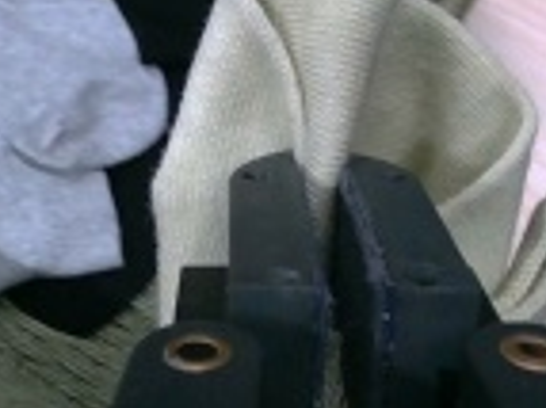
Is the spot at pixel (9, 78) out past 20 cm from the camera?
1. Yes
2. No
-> 1. Yes
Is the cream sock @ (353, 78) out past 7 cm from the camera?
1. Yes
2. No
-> 1. Yes
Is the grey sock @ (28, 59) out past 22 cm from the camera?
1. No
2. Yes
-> 2. Yes
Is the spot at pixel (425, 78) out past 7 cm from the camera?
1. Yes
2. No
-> 1. Yes
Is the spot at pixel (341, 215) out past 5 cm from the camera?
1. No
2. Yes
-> 2. Yes
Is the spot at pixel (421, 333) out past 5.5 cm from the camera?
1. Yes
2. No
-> 1. Yes
